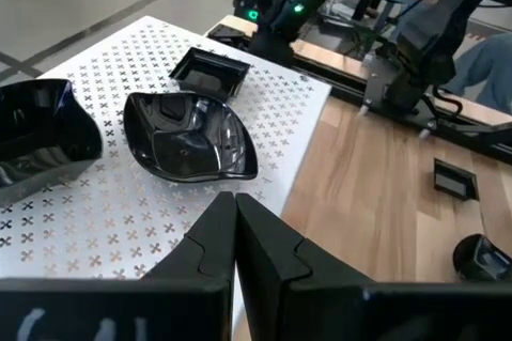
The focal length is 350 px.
(1) Does the wavy-edged dish @ 188,139 measure less than 5.6 cm from side to side? Answer yes or no.
Solution: No.
(2) How far into the scene is the wavy-edged dish @ 188,139, counting from the camera in cm? Answer in a sentence.
Solution: Measured from the camera, the wavy-edged dish @ 188,139 is 24.7 cm away.
(3) how far is the flat square tray @ 207,70 from the deep square dish @ 8,140 in real life
Measure in cm. Reply in plain English.
Solution: Straight-line distance, the deep square dish @ 8,140 to the flat square tray: 18.3 cm.
